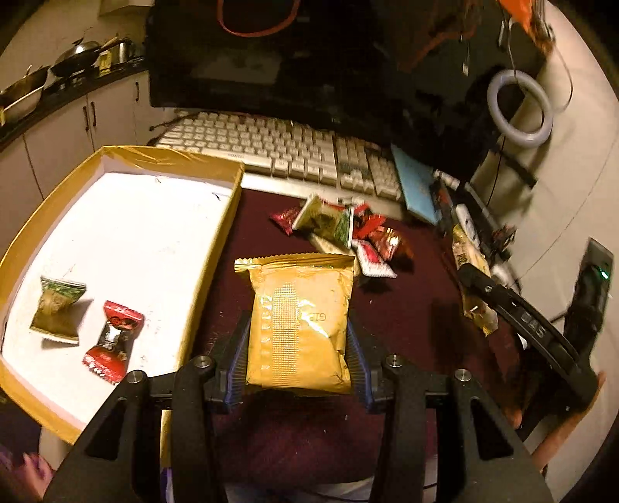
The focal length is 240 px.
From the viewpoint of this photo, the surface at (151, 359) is 5.6 in away.
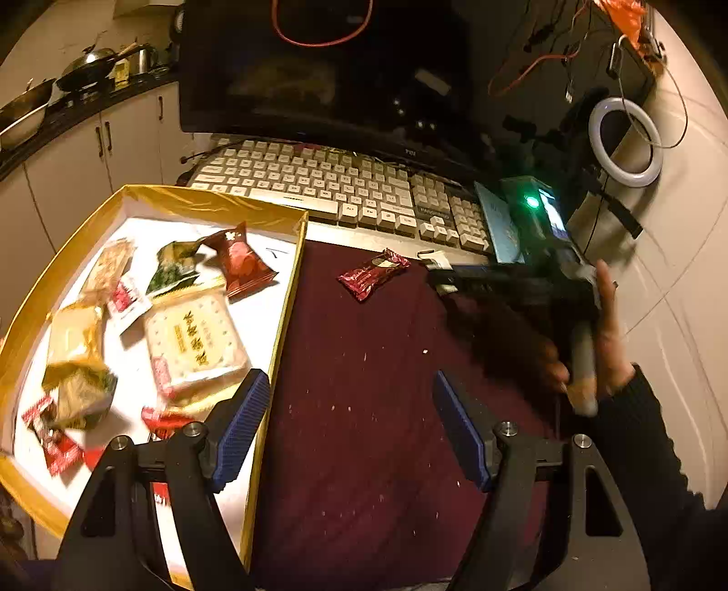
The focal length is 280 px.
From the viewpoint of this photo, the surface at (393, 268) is 11.8 in away.
